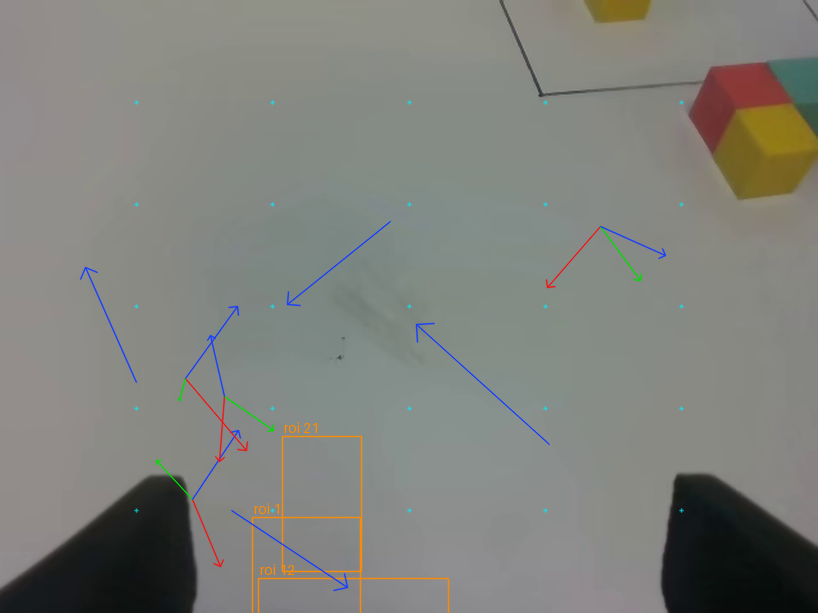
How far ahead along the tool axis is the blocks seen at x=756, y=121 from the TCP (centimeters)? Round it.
about 37 centimetres

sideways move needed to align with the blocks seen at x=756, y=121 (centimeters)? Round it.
right by 20 centimetres

